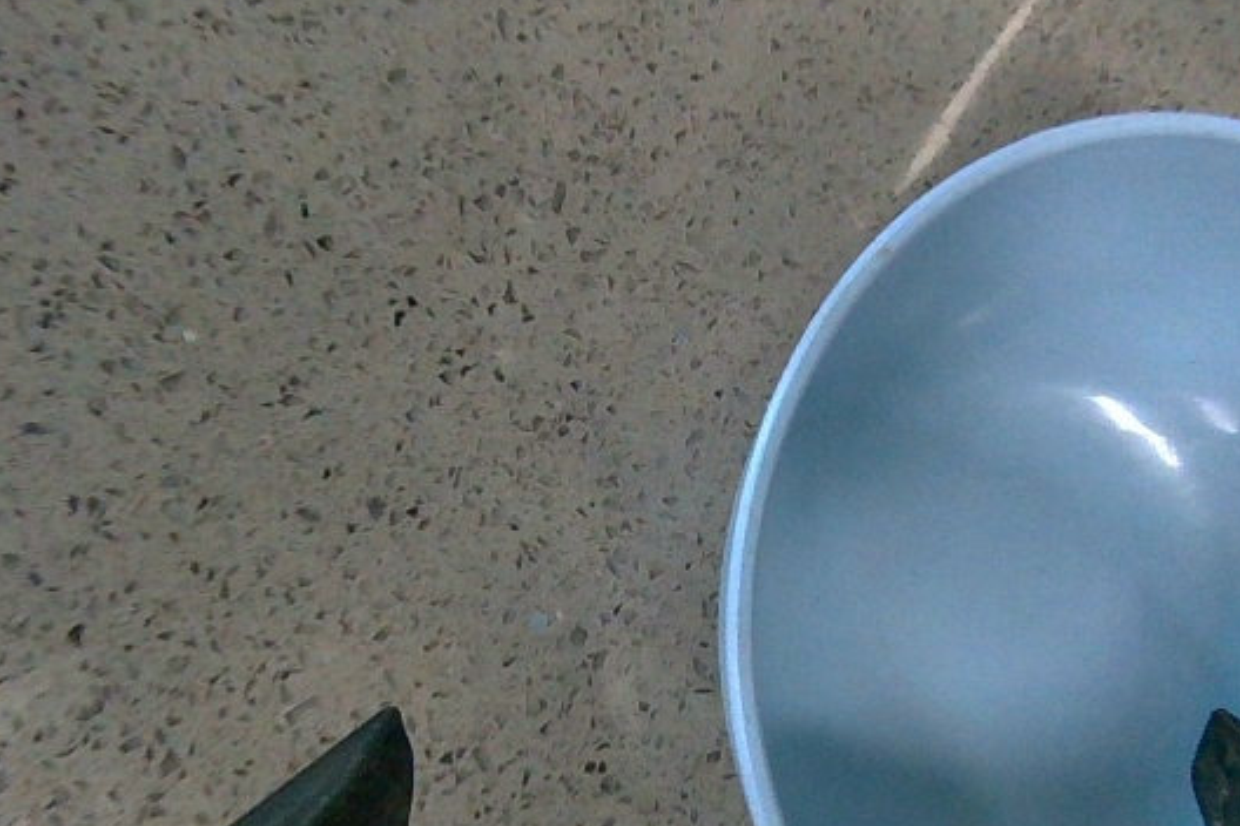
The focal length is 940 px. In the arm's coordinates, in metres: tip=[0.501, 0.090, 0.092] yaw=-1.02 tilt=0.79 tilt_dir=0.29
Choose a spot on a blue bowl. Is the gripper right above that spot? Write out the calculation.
Blue bowl: pixel (1100, 475)
Where the gripper would land: (671, 751)
Gap right in the image ≈ 0.074 m
Gap up in the image ≈ 0.051 m
Image right, in the arm's axes = (cos(yaw), sin(yaw)) = (cos(-1.02), sin(-1.02)) = (0.523, -0.852)
Image up, in the arm's axes = (-sin(yaw), cos(yaw)) = (0.852, 0.523)
Move = gap right × image right + gap up × image up = 0.074 × (0.523, -0.852) + 0.051 × (0.852, 0.523) = (0.082, -0.036) m
New position = tip + move = (0.501, 0.090) + (0.082, -0.036) = (0.583, 0.054) m
Length of the move = √(0.082² + (-0.036)²) = 0.090 m
Lined up (within 0.02 m)? 0.090 ≥ 0.02, so no
